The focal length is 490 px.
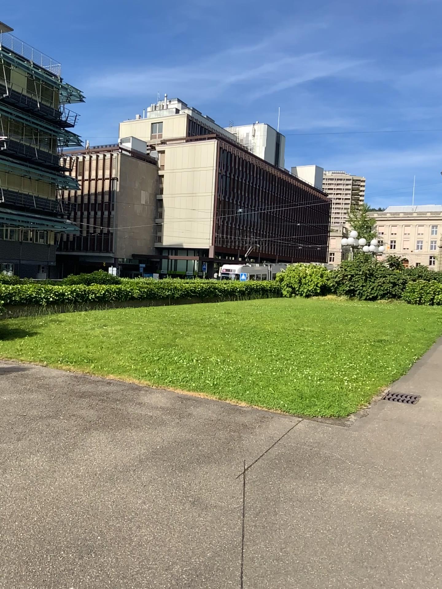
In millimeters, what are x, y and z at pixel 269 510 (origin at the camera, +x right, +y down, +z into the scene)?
(306, 1387, 3049)

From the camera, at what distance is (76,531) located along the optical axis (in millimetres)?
2707

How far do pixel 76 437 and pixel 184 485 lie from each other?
1.27 metres

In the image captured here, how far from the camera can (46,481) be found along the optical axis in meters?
3.28

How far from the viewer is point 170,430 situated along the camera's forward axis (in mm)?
4461

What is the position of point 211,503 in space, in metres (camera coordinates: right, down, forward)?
(-0.05, 1.36, 3.08)

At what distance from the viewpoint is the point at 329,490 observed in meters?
3.36

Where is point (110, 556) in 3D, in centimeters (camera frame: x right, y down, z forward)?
(-56, 137, 250)

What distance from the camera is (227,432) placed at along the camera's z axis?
4.42 meters

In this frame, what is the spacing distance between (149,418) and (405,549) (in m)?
2.71

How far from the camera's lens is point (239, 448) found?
4023mm

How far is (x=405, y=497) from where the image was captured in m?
3.28

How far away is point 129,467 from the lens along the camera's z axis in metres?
3.59

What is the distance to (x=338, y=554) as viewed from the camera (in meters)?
2.61
